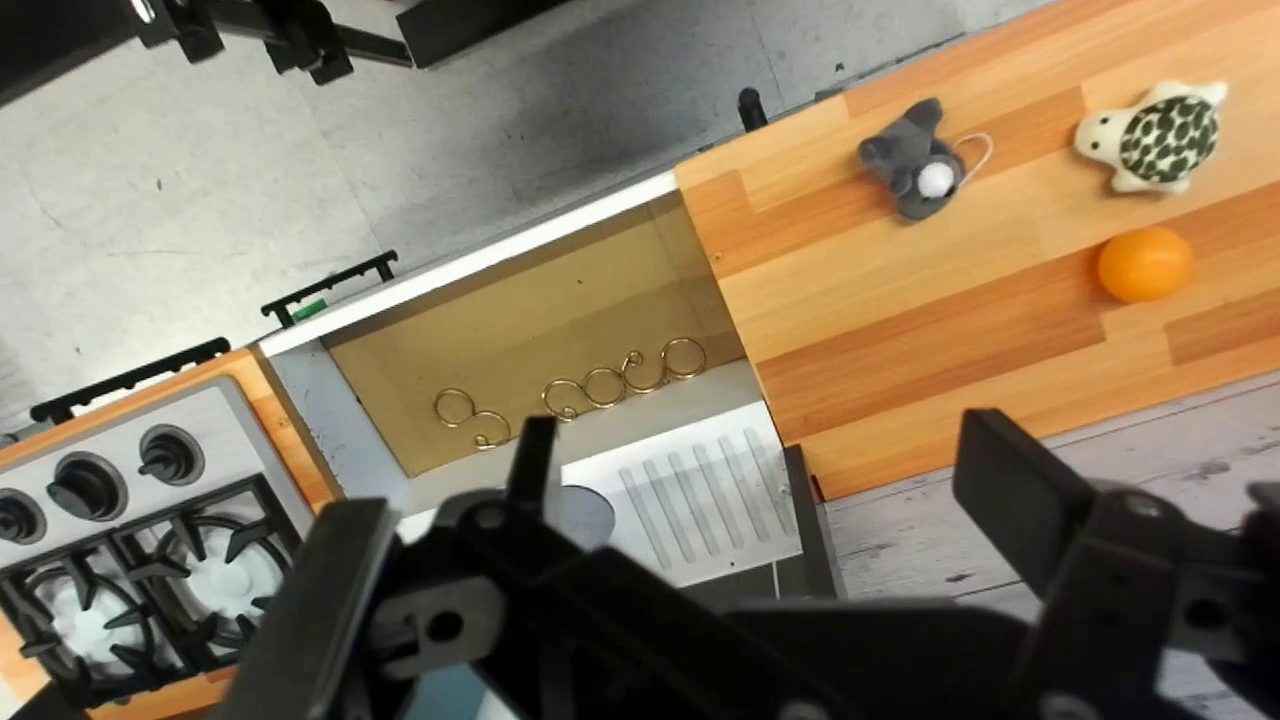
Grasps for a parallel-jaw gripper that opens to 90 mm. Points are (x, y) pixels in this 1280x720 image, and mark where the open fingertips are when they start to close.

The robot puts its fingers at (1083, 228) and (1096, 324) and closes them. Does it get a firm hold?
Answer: No

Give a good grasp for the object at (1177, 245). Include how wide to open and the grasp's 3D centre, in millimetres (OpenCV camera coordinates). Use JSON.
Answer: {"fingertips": [[1103, 312], [1168, 208]], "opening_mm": 62, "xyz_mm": [274, -54, 405]}

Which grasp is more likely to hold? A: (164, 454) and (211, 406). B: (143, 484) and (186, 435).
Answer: B

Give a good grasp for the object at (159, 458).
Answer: [[148, 434], [185, 488]]

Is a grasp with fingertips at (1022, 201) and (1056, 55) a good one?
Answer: No

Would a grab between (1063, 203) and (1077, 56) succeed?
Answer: No

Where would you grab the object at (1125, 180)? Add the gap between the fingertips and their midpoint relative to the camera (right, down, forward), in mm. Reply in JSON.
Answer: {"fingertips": [[1119, 207], [1158, 58]], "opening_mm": 75, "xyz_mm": [262, -118, 386]}

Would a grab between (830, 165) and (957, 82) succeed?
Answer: Yes

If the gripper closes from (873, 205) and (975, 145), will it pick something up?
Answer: Yes

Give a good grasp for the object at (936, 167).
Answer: [[887, 231], [949, 81]]

